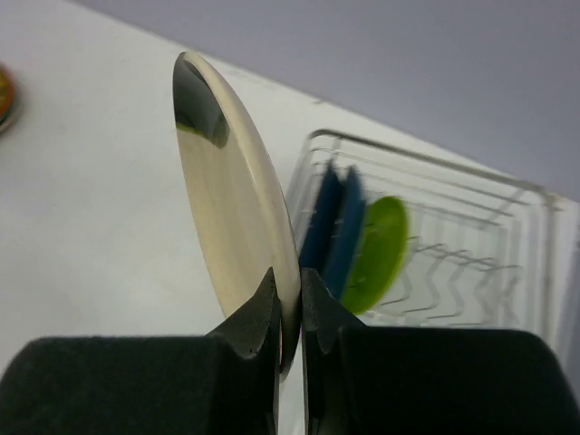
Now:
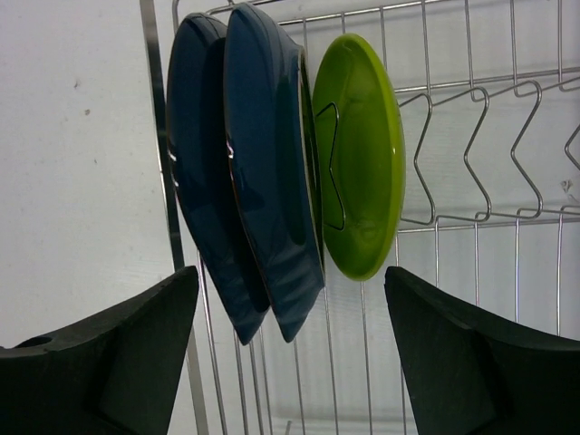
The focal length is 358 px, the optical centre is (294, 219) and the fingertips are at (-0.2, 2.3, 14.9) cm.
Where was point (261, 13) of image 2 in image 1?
[358, 179]
